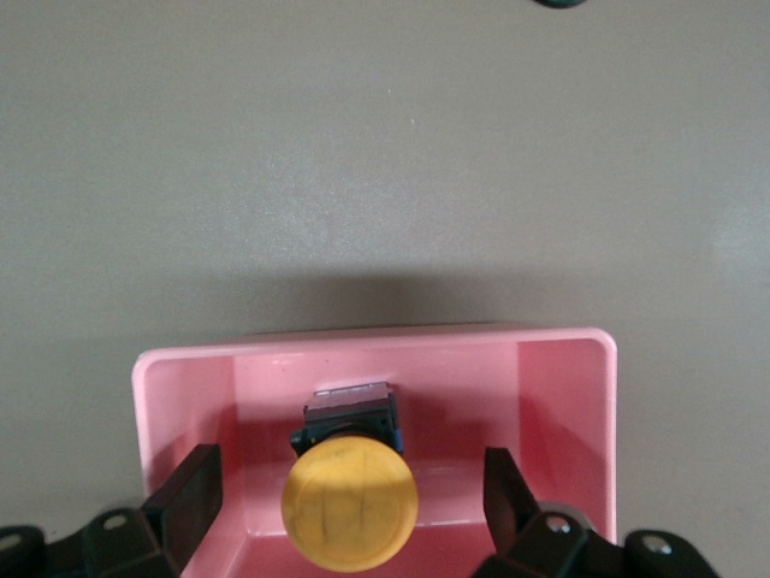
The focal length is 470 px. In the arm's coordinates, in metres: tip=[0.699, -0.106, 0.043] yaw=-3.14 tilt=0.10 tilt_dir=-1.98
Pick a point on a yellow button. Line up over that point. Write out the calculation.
Yellow button: at (350, 502)
Going straight down, the gripper lands at: (357, 460)
Error right in the image ≈ -0.001 m
Error up in the image ≈ 0.001 m
Image right, in the arm's axes = (cos(yaw), sin(yaw)) = (cos(-3.14), sin(-3.14)) = (-1.000, -0.002)
Image up, in the arm's axes = (-sin(yaw), cos(yaw)) = (0.002, -1.000)
Move = error right * image right + error up * image up = -0.001 * (-1.000, -0.002) + 0.001 * (0.002, -1.000) = (0.001, -0.001) m
New position = tip + move = (0.699, -0.106) + (0.001, -0.001) = (0.700, -0.107) m
Length of the move = sqrt(0.001^2 + (-0.001)^2) = 0.001 m
Already lined up (within 0.02 m)? 0.001 < 0.02, so yes
